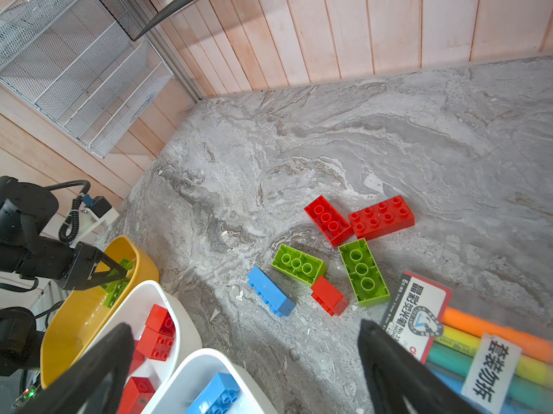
Operator: Any idea how far pixel (186, 225) is from pixel (21, 217) (inches)?
Robot: 10.4 inches
Operator: closest to cam between the rainbow-striped pack at pixel (487, 353) and pixel (21, 217)?
Robot: The rainbow-striped pack at pixel (487, 353)
Operator: Depth reading at pixel (462, 153) (inches)?
Robot: 12.6 inches
Operator: Estimate depth: pixel (21, 29). Report lengths in inches.
Robot: 17.2 inches
Operator: Pixel (141, 216) or pixel (186, 225): which one is nearer the camera?
Robot: Pixel (186, 225)
Operator: Can you tell how far pixel (111, 244) is from the camera (inches)?
Robot: 18.1 inches
